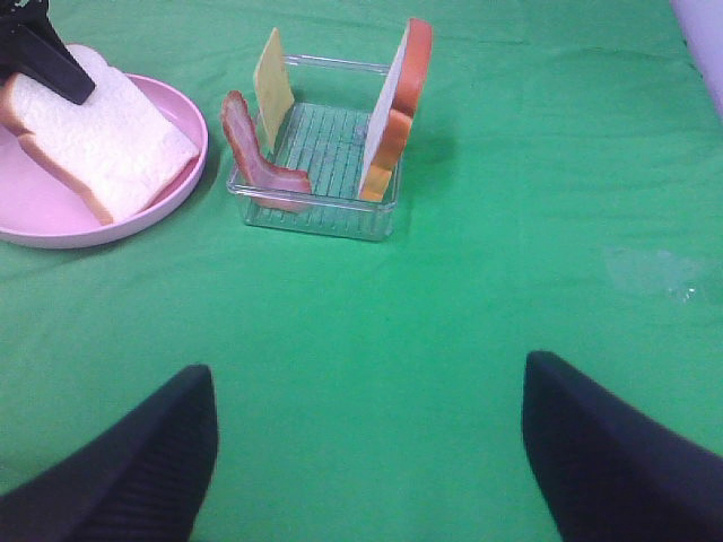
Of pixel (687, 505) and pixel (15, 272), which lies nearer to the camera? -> Pixel (687, 505).
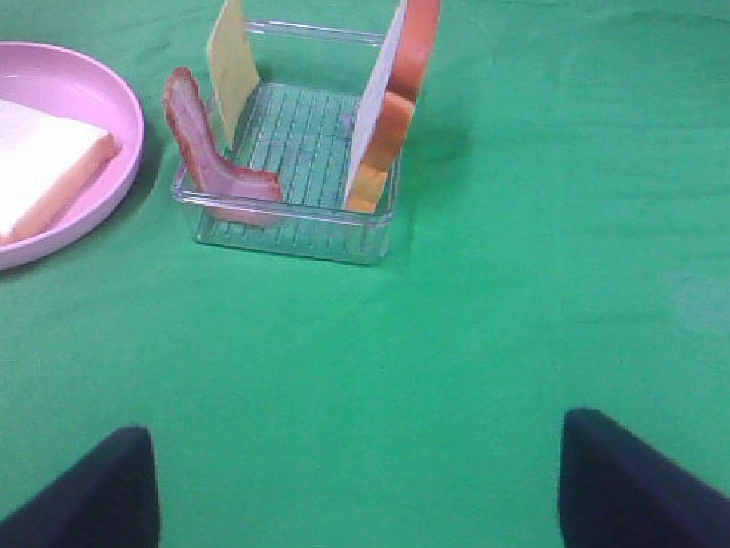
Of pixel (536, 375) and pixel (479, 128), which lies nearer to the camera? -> Pixel (536, 375).
